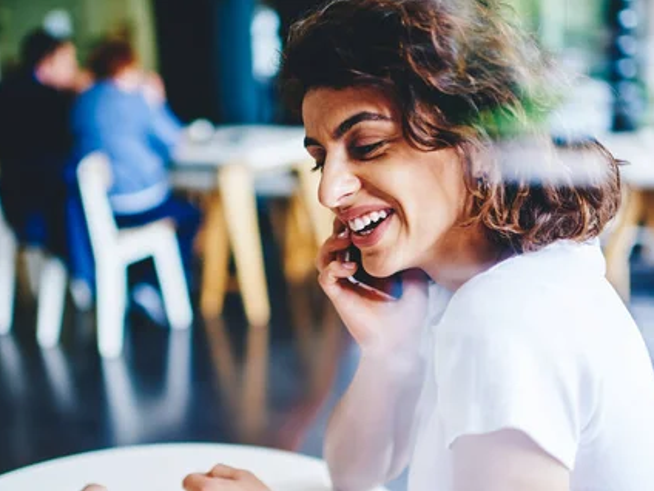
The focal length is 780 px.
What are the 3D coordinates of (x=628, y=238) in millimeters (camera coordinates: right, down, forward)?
(1309, -30, 3432)

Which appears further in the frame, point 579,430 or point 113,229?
point 113,229

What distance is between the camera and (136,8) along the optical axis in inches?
276

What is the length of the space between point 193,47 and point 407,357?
597 centimetres

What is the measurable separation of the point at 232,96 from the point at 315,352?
3832mm

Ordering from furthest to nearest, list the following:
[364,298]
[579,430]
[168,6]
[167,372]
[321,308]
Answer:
[168,6], [321,308], [167,372], [364,298], [579,430]

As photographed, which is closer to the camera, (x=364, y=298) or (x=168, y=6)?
(x=364, y=298)

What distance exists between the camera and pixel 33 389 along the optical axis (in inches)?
108

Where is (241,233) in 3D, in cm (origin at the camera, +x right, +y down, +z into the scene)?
(-37, -5, 335)

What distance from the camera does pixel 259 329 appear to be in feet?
10.7

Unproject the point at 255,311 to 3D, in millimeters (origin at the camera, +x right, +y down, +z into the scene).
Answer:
(-312, 285, 3402)

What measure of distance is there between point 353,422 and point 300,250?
3234 mm

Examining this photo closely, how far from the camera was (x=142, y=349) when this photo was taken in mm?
3070

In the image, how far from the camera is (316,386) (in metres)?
2.66

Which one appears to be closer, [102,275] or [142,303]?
[102,275]

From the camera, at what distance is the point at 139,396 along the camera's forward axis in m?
2.63

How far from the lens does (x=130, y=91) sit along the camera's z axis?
129 inches

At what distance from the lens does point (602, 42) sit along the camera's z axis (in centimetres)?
380

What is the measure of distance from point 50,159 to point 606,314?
2804 millimetres

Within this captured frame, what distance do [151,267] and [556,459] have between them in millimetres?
3042

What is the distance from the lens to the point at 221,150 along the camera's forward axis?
11.7ft

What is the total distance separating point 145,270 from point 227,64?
327cm

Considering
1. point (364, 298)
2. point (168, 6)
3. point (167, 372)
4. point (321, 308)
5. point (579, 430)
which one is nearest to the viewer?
point (579, 430)
